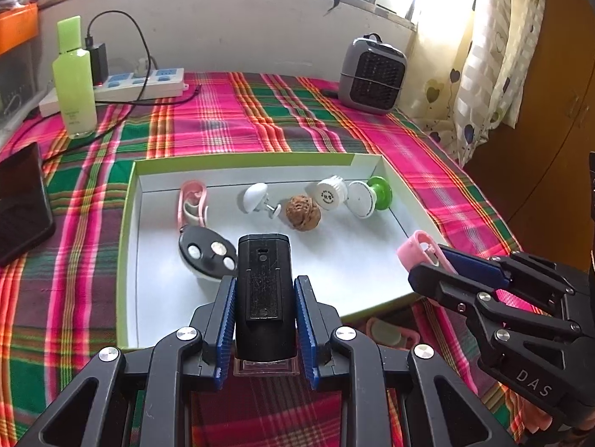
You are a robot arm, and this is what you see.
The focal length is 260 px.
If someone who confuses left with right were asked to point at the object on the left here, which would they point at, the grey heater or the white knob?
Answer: the grey heater
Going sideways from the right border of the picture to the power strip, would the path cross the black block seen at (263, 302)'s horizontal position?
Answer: yes
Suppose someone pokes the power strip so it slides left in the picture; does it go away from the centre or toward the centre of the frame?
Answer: away from the centre
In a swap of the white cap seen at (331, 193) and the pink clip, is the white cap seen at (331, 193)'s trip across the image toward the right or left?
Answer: left
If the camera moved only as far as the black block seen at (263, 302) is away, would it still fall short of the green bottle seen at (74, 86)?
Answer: yes
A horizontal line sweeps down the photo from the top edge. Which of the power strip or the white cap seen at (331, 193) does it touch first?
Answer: the power strip
